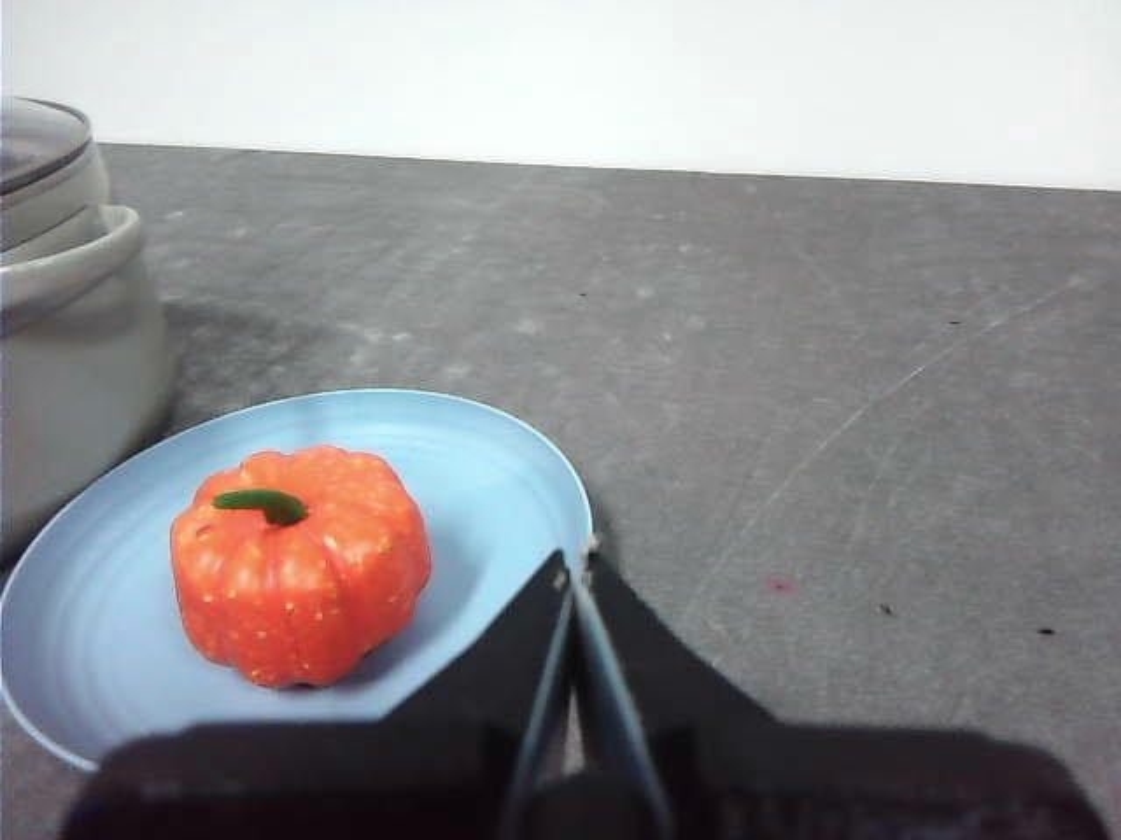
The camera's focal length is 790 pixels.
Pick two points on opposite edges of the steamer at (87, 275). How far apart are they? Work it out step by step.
Actual size ~ 15.0 cm
Opposite edges: (87, 119), (87, 485)
Size in pixels = 485 - 119 = 366 px
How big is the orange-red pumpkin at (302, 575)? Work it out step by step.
Actual size ~ 7.6 cm
Opposite edges: (290, 453), (314, 684)
Size in pixels = sqrt((314 - 290)**2 + (684 - 453)**2) = 232 px
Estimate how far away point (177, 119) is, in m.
0.836
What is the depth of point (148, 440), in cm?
34.7
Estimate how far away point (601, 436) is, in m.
0.378
